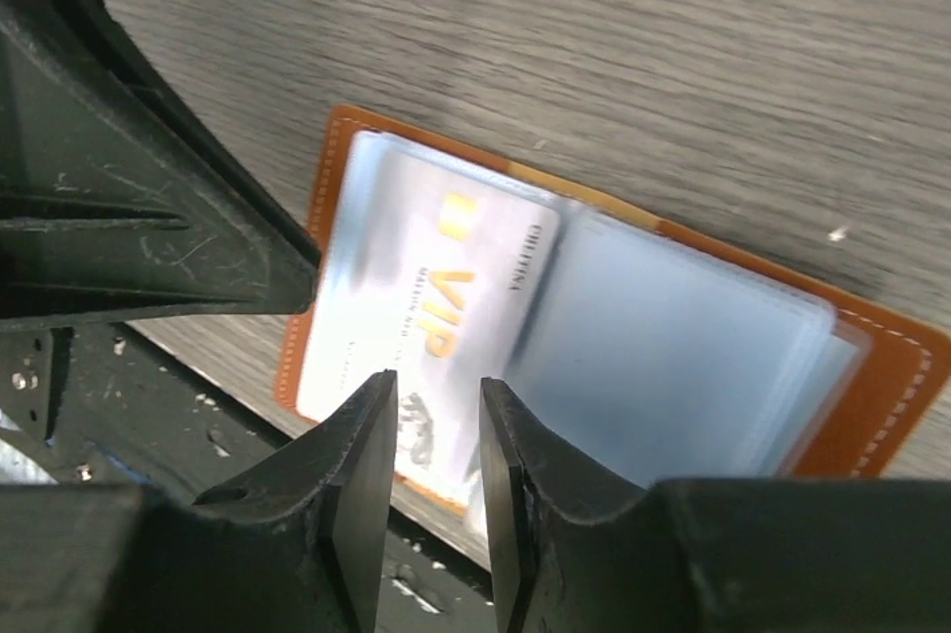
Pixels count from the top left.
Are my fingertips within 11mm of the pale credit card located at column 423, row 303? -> no
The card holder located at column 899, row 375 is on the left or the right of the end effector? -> right
